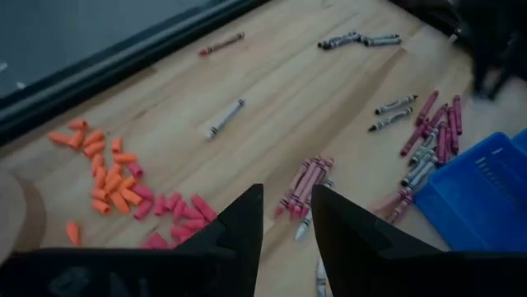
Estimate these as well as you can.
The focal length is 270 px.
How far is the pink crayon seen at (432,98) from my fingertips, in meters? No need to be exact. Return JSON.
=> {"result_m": 0.44}
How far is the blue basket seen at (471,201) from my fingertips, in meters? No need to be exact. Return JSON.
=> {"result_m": 0.37}
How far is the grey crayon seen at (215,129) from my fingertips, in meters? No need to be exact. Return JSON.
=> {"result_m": 0.27}
